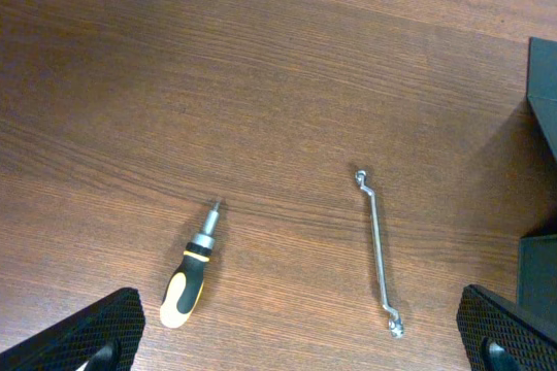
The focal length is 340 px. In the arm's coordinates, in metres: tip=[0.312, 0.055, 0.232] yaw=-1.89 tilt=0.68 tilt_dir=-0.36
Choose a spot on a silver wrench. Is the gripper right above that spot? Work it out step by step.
Silver wrench: pixel (360, 175)
Going straight down, the gripper lands at: (292, 274)
Offset right in the picture: about 0.067 m
Offset up in the picture: about 0.099 m
Picture right, in the arm's axes = (cos(yaw), sin(yaw)) = (cos(-1.89), sin(-1.89)) = (-0.314, -0.949)
Picture up, in the arm's axes = (-sin(yaw), cos(yaw)) = (0.949, -0.314)
Move = offset right * picture right + offset up * picture up = 0.067 * (-0.314, -0.949) + 0.099 * (0.949, -0.314) = (0.073, -0.095) m
Target = tip + move = (0.312, 0.055) + (0.073, -0.095) = (0.385, -0.040) m
Distance to move = sqrt(0.073^2 + (-0.095)^2) = 0.120 m
Lined up (within 0.02 m)? 0.120 >= 0.02, so no
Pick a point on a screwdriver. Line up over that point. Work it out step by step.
Screwdriver: pixel (186, 281)
Going straight down, the gripper lands at: (292, 274)
Offset right in the picture: about -0.095 m
Offset up in the picture: about -0.006 m
Picture right, in the arm's axes = (cos(yaw), sin(yaw)) = (cos(-1.89), sin(-1.89)) = (-0.314, -0.949)
Picture up, in the arm's axes = (-sin(yaw), cos(yaw)) = (0.949, -0.314)
Move = offset right * picture right + offset up * picture up = -0.095 * (-0.314, -0.949) + (-0.006) * (0.949, -0.314) = (0.024, 0.092) m
Target = tip + move = (0.312, 0.055) + (0.024, 0.092) = (0.336, 0.147) m
Distance to move = sqrt(0.024^2 + 0.092^2) = 0.095 m
Lined up to begin with (within 0.02 m)? 0.095 >= 0.02, so no
